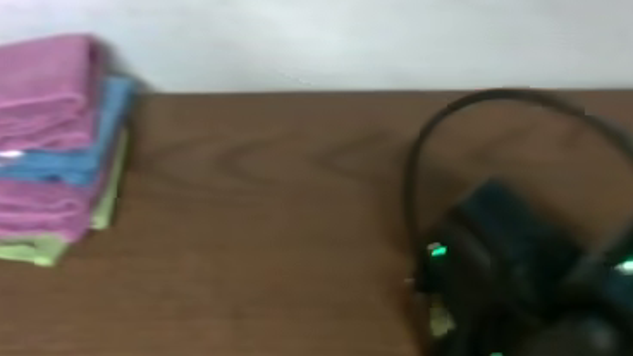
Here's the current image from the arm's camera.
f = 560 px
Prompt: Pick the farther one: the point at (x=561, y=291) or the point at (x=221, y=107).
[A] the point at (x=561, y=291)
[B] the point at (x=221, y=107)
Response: B

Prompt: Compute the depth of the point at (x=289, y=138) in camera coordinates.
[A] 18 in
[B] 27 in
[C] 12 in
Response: B

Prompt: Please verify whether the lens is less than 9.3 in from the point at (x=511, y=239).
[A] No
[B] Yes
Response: A

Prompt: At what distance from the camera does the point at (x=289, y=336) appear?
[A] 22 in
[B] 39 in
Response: A

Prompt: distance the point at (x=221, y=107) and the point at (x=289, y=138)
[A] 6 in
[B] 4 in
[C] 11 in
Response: B

